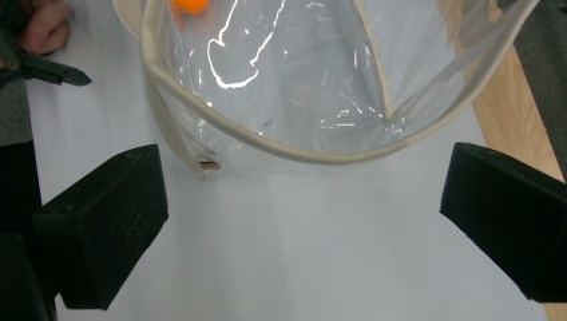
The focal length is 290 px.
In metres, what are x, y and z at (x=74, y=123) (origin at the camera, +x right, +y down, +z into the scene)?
(-0.228, -0.041, 0.316)

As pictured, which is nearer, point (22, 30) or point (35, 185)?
point (22, 30)

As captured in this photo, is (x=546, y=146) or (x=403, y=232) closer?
(x=403, y=232)

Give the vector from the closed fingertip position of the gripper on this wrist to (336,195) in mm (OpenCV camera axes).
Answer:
(50, 30, 208)

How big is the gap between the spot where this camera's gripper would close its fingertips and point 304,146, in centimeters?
21.4

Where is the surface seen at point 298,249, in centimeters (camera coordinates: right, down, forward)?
(1.8, 9.4, 30.9)

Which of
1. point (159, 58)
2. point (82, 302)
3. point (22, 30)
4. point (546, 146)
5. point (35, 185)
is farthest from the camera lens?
point (35, 185)

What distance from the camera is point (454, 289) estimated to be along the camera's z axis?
31.2 cm

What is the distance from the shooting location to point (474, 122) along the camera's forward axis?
0.34 m

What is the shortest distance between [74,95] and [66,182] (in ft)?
0.32

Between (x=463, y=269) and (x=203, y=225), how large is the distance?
28.6 cm

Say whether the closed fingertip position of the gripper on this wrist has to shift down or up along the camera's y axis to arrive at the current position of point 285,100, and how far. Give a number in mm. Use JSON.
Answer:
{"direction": "up", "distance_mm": 77}

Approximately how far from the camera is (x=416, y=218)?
32.1cm

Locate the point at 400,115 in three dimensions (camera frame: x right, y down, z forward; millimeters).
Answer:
(137, -53, 337)

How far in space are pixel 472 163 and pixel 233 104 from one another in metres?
0.28

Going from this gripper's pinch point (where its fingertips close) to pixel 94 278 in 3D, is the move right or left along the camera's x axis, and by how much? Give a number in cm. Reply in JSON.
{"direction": "left", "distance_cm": 4.8}

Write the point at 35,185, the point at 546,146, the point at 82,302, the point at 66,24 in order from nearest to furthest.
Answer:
1. the point at 82,302
2. the point at 66,24
3. the point at 546,146
4. the point at 35,185

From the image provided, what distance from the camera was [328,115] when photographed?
0.33m

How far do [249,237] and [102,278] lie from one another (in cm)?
25.2

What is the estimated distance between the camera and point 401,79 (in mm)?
343

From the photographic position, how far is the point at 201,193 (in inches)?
12.27

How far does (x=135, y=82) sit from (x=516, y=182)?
0.35m

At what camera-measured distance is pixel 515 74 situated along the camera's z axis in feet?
1.18

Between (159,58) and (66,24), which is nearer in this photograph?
(159,58)

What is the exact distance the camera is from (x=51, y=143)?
1.019ft

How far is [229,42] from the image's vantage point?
1.120 feet

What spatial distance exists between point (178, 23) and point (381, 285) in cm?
37.5
